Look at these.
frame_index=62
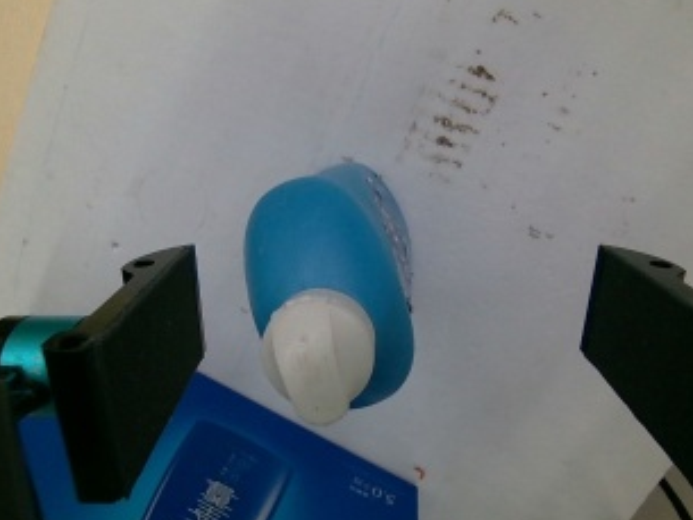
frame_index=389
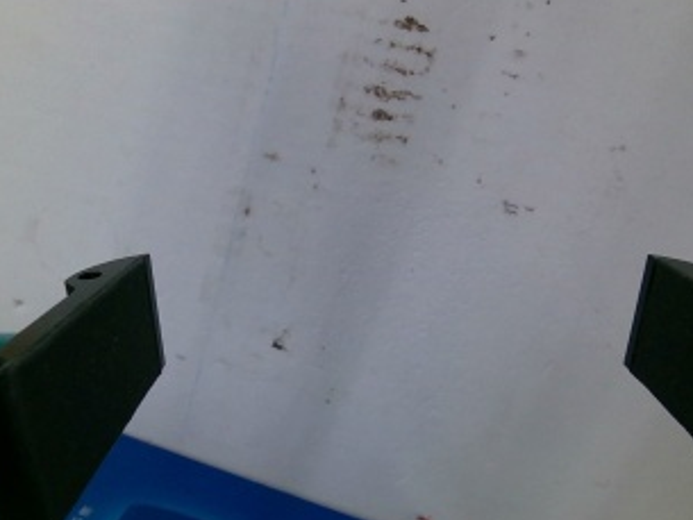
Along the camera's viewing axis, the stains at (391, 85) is 249 mm out.
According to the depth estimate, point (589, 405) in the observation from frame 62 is 332 mm from the camera.
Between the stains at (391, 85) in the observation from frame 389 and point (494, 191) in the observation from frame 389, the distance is 75 mm.
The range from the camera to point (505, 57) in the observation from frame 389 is 242 mm.
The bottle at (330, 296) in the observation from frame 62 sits 144 mm from the camera.
